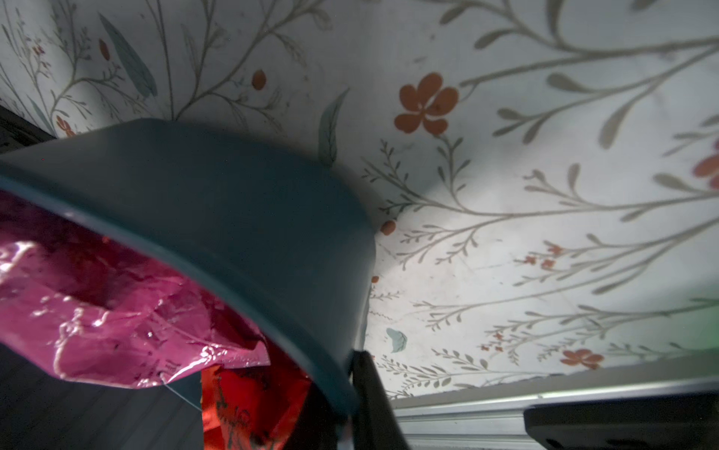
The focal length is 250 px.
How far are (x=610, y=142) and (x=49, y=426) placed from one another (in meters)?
0.97

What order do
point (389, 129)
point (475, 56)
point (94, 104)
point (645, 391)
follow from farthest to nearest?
point (94, 104) → point (645, 391) → point (389, 129) → point (475, 56)

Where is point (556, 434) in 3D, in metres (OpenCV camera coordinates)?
(0.127, 0.122, 0.153)

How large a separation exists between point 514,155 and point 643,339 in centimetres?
9.6

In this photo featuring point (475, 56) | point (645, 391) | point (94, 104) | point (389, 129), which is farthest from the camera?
point (94, 104)

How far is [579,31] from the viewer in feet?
0.20

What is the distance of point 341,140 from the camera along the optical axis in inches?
4.07

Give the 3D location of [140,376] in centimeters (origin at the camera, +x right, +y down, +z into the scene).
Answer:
(-8.6, 6.1, 10.5)

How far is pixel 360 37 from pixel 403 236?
0.08 meters

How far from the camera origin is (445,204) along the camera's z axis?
0.335 feet

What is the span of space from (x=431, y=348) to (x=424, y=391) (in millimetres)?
60

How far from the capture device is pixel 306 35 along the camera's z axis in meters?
0.09

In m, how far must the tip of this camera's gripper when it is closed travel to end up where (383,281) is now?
0.06

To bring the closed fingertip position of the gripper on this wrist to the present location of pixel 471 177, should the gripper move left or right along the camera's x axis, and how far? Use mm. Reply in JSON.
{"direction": "right", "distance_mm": 45}

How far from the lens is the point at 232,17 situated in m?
0.09

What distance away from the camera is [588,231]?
0.09 meters

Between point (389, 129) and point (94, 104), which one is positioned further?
point (94, 104)

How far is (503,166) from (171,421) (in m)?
0.90

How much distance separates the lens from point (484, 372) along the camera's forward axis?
0.15 meters

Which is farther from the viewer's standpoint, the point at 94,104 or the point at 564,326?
the point at 94,104

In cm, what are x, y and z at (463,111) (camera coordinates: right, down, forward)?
(3.7, -3.3, 8.2)

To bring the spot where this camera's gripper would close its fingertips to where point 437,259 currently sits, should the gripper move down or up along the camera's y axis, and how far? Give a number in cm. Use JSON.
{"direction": "up", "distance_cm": 3.3}

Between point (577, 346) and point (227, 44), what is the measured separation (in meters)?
0.20

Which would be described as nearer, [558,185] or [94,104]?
[558,185]

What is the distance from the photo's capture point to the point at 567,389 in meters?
0.13

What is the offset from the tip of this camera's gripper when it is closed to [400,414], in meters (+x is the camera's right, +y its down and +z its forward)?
(0.049, 0.122, 0.145)

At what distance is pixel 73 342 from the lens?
0.10 m
